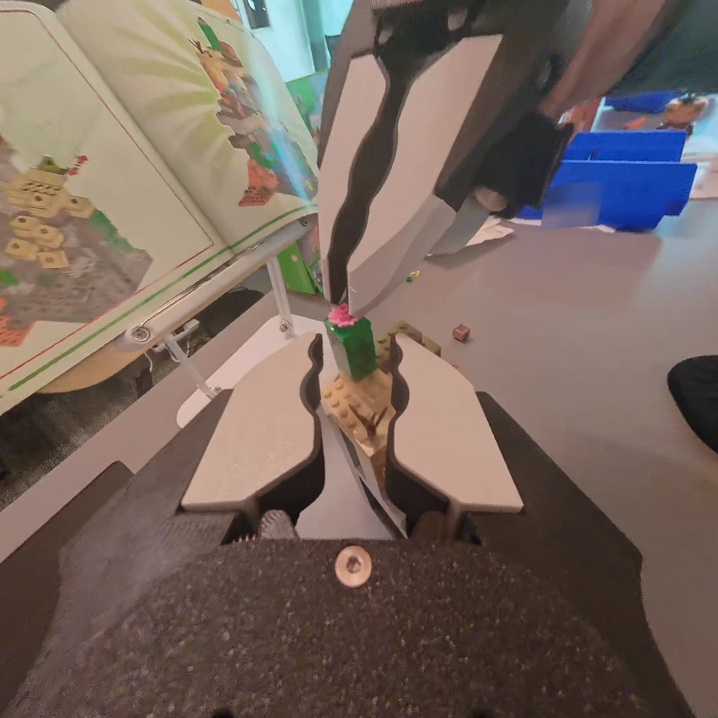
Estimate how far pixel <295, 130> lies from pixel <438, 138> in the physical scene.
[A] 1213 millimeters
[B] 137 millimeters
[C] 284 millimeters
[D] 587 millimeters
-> [C] 284 millimeters
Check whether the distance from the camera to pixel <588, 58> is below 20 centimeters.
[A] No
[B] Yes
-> [B] Yes
